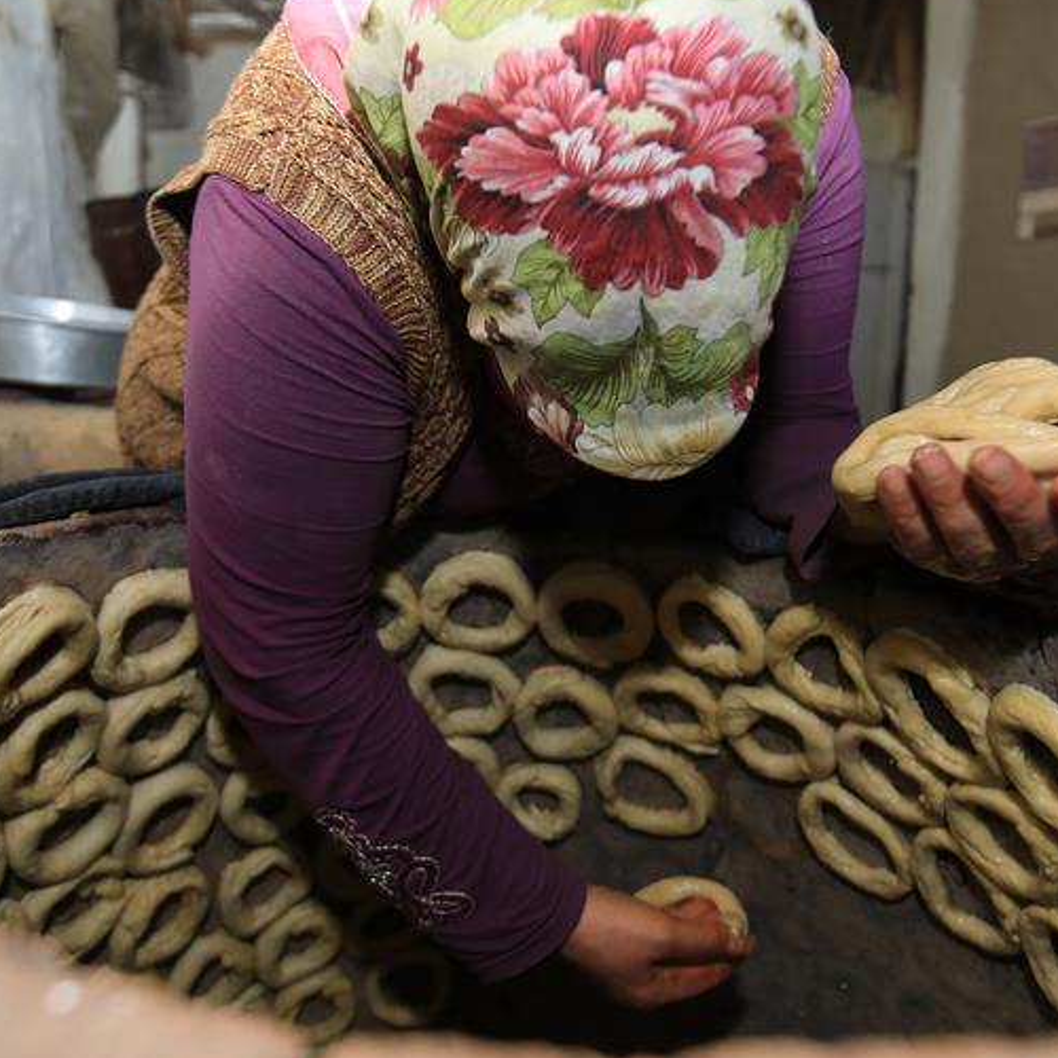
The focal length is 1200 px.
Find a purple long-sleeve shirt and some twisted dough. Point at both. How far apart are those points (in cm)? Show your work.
Purple long-sleeve shirt: at (337, 511), depth ~ 65.4 cm
Twisted dough: at (1010, 422), depth ~ 59.5 cm
Gap in the image plane ~ 34.7 cm
Depth gap = 65.4 - 59.5 = 5.9 cm
Total distance = sqrt(gap in the image plane**2 + depth gap**2) = sqrt(34.7**2 + 5.9**2) = 35.2 cm
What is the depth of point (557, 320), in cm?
54.9
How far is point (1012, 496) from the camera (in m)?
0.56
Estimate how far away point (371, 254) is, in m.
0.61
